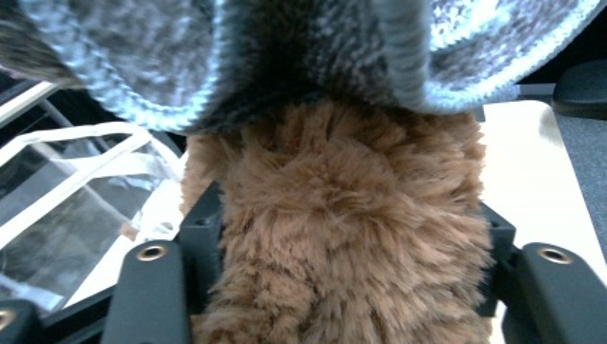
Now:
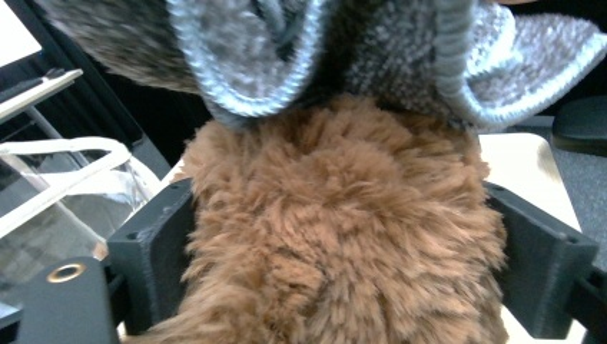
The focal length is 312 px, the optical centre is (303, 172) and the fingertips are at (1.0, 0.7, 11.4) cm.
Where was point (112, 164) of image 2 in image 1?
[133, 146]
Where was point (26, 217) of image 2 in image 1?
[57, 201]
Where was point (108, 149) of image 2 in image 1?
[129, 132]
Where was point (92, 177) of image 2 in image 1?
[115, 159]
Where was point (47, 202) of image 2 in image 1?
[75, 186]
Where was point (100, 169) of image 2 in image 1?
[122, 152]
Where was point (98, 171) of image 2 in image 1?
[120, 154]
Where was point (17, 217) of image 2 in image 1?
[50, 201]
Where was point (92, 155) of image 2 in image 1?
[114, 139]
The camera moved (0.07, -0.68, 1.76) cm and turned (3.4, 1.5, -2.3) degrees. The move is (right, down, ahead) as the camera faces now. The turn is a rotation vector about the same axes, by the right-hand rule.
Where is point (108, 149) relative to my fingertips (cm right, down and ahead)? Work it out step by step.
Match in image 1: (129, 132)
Lens distortion: small
Without the rotation = (129, 132) rotated by (-3.4, -1.5, 2.3) degrees = (121, 143)
Shift in x = 121 − 108 = 13 px
Pixels from centre = 121 − 303 = -182 px
Depth = (focal length × move right − pixels from centre × move ahead) ÷ shift = (312 × 0.07 − (-182) × 1.76) ÷ 13 = (21.84 − (-320.32)) ÷ 13 = 342.16 ÷ 13 = 26.3 cm
Right of the camera ≈ -16.6 cm
Down from the camera ≈ -1.9 cm
From the fingertips = (right, down, depth) − fingertips = (-16.6, -1.9, 26.3) − (1.0, 0.7, 11.4) = (-17.6, -2.6, 14.9) cm
If I closed now, would that point be between the fingertips? no
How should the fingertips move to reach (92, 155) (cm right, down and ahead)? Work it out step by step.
Match in image 1: (114, 139)
Lens distortion: small
Without the rotation = (114, 139) rotated by (-3.4, -1.5, 2.3) degrees = (105, 149)
Shift in x = 105 − 92 = 13 px
Pixels from centre = 105 − 303 = -198 px
Depth = (focal length × move right − pixels from centre × move ahead) ÷ shift = (312 × 0.07 − (-198) × 1.76) ÷ 13 = (21.84 − (-348.48)) ÷ 13 = 370.32 ÷ 13 = 28.5 cm
Right of the camera ≈ -19.5 cm
Down from the camera ≈ -1.5 cm
From the fingertips = (right, down, depth) − fingertips = (-19.5, -1.5, 28.5) − (1.0, 0.7, 11.4) = (-20.5, -2.2, 17.1) cm
If I closed now, would that point be between the fingertips? no
